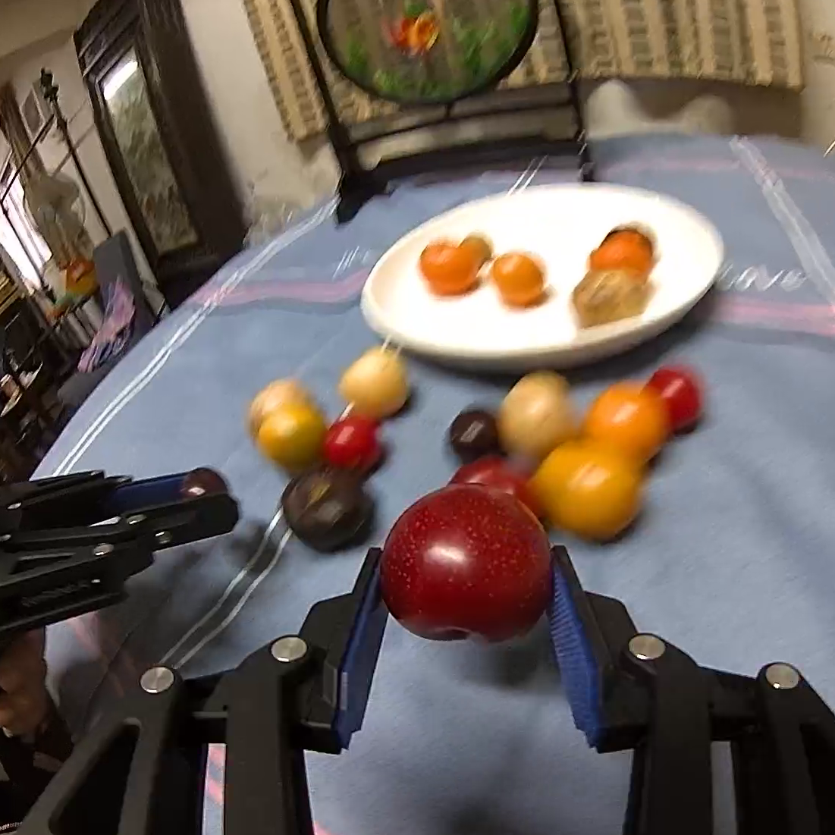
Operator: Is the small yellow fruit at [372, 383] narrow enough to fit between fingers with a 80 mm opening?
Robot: Yep
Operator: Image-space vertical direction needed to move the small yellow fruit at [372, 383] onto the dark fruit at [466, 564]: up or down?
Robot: Down
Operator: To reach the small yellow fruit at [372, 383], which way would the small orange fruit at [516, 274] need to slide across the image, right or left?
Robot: Left
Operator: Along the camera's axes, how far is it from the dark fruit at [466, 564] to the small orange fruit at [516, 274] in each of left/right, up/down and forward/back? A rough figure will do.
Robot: Right: 30 mm; up: 133 mm; forward: 187 mm
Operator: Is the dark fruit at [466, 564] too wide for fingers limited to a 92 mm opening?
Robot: Nope
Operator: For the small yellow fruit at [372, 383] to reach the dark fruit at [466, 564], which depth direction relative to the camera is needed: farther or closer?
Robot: Closer
